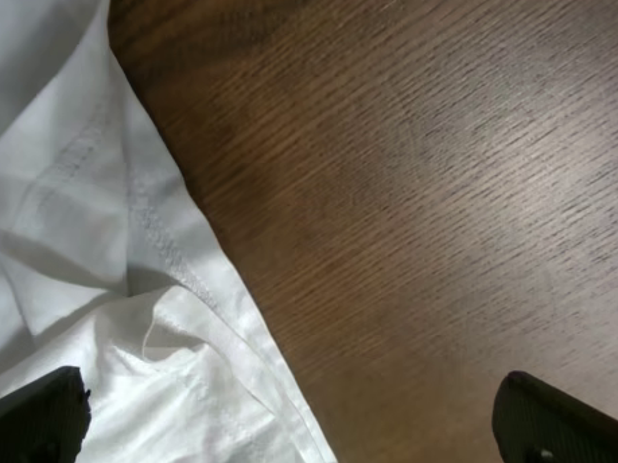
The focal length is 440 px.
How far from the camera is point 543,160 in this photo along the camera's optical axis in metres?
0.15

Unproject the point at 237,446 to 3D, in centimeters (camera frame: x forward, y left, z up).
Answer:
(18.7, 3.1, -9.3)

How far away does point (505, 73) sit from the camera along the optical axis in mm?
134

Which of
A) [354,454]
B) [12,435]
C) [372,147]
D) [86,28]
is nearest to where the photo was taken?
[12,435]

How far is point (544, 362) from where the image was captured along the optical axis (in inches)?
7.48

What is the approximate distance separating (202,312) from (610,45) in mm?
156

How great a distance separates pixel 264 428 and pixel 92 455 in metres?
0.07

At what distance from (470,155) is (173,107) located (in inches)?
3.73

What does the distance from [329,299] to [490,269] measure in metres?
0.06

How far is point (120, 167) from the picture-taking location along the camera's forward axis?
0.13 m

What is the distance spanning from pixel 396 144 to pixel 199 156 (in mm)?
62

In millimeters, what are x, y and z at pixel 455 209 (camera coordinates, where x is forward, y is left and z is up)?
(152, -50, 8)

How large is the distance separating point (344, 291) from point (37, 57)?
0.395 feet

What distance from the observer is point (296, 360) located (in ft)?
0.57

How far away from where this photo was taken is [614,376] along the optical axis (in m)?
0.20

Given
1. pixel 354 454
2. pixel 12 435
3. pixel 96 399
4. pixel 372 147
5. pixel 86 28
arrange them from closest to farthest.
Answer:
pixel 12 435, pixel 86 28, pixel 372 147, pixel 96 399, pixel 354 454

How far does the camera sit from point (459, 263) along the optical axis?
0.532 feet

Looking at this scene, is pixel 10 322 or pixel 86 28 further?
pixel 10 322

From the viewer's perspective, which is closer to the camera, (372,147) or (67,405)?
(67,405)

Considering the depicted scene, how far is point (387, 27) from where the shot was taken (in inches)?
4.87

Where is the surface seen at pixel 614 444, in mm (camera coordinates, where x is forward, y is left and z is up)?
(64, -44, -31)

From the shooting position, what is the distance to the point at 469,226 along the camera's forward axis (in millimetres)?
156

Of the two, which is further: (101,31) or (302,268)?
(302,268)
